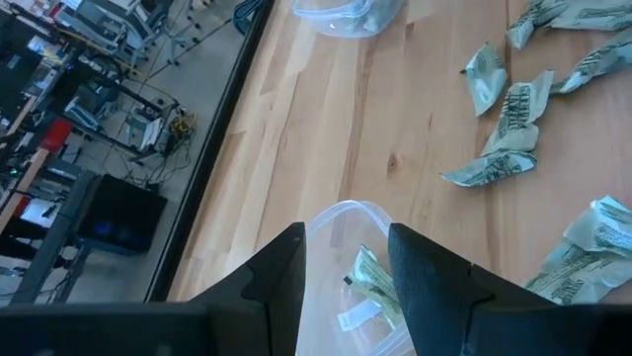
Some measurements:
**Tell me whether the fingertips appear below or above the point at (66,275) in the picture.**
Above.

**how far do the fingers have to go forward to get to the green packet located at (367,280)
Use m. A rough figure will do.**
About 0.08 m.

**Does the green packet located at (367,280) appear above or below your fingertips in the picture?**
Below.

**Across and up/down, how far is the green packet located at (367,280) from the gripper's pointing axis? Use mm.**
Right by 22 mm and down by 80 mm.

